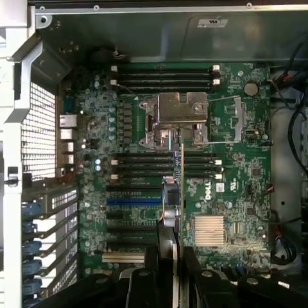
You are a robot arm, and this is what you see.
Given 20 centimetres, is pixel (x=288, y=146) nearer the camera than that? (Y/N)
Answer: N
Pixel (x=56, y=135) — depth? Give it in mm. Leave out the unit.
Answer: 338
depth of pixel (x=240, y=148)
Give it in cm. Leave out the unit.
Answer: 37.5
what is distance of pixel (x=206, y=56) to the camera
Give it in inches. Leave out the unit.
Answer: 14.2
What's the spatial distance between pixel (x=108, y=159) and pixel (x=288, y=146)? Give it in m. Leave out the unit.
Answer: 0.273
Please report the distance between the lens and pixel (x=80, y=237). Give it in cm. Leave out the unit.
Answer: 37.7
